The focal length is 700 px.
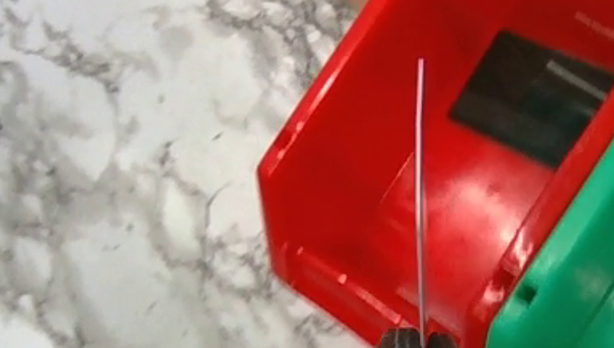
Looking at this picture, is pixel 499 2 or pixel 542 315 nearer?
pixel 542 315

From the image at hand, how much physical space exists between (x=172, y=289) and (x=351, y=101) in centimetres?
16.6

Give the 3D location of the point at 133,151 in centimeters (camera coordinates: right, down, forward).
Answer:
(-10.1, -1.2, 45.4)

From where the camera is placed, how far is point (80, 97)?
1.630 ft

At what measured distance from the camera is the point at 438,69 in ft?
1.080

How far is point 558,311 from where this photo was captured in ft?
0.762

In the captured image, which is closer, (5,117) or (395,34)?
(395,34)

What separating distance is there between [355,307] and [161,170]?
0.609 feet

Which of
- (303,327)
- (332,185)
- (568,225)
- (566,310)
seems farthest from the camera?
(303,327)

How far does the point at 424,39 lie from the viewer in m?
0.312

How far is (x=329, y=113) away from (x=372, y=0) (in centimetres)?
4.8

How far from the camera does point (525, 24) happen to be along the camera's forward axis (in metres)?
0.323

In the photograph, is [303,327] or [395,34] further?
[303,327]

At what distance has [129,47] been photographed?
0.489 meters

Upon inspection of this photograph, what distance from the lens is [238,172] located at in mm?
406

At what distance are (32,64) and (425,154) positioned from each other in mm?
313

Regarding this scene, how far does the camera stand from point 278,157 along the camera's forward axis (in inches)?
11.45

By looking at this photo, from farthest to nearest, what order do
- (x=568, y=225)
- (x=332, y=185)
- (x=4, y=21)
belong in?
(x=4, y=21)
(x=332, y=185)
(x=568, y=225)

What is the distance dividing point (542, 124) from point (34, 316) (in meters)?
0.323

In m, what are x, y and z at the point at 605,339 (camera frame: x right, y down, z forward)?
(0.123, 0.068, 0.267)

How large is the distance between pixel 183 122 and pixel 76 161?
84 millimetres

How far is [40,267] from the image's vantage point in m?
0.463

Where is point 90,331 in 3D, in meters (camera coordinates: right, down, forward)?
(-0.122, 0.092, 0.424)
